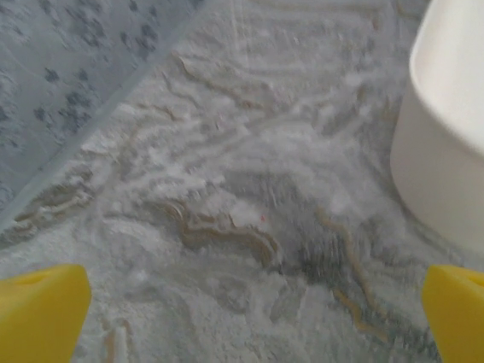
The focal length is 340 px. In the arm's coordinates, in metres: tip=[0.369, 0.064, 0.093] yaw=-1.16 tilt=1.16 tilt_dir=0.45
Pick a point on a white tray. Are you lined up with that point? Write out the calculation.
White tray: at (455, 147)
Going straight down, the gripper lands at: (268, 343)
Gap right in the image ≈ 0.069 m
Gap up in the image ≈ 0.044 m
Image right, in the arm's axes = (cos(yaw), sin(yaw)) = (cos(-1.16), sin(-1.16)) = (0.399, -0.917)
Image up, in the arm's axes = (-sin(yaw), cos(yaw)) = (0.917, 0.399)
Move = gap right * image right + gap up * image up = 0.069 * (0.399, -0.917) + 0.044 * (0.917, 0.399) = (0.068, -0.046) m
Target = tip + move = (0.369, 0.064) + (0.068, -0.046) = (0.437, 0.018) m
Length of the move = sqrt(0.068^2 + (-0.046)^2) = 0.082 m
Lined up (within 0.02 m)? 0.082 >= 0.02, so no
